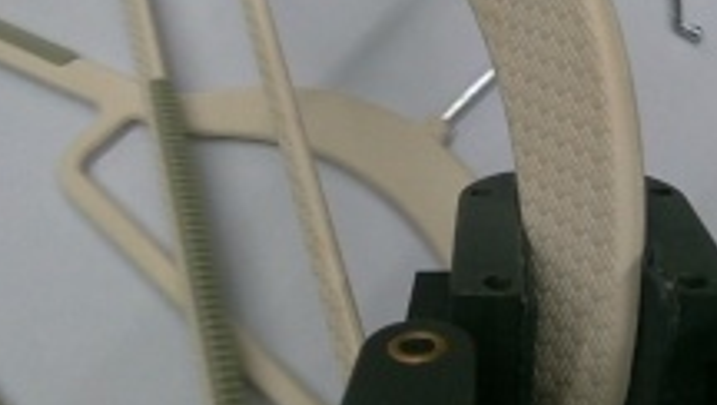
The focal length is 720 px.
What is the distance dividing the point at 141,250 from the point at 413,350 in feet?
0.45

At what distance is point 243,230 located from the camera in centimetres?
19.0

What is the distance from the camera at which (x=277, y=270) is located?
0.601 feet

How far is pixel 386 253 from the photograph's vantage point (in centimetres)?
17.7

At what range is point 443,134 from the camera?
18.5cm

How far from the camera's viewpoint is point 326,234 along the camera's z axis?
182 millimetres

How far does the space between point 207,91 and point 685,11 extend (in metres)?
0.13

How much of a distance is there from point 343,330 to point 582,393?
9.4 centimetres

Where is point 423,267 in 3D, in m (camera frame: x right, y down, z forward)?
(0.016, 0.015, 0.172)

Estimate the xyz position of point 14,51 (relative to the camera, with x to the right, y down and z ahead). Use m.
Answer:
(-0.100, -0.045, 0.235)

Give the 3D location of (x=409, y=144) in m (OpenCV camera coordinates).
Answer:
(0.014, -0.015, 0.186)

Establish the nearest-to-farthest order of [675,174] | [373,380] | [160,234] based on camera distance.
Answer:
[373,380]
[675,174]
[160,234]

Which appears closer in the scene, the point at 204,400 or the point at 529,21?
the point at 529,21

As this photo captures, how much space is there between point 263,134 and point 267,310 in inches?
1.90

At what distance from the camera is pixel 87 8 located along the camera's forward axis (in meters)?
0.24

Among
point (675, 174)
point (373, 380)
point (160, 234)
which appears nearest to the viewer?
point (373, 380)

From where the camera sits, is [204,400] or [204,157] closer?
[204,400]

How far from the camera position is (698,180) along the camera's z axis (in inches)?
6.39

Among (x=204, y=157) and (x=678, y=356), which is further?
(x=204, y=157)

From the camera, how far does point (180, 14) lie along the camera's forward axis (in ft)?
0.75

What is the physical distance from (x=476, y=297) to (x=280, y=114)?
0.13 meters

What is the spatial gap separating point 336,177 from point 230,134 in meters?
0.03

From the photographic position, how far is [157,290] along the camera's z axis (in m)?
0.19
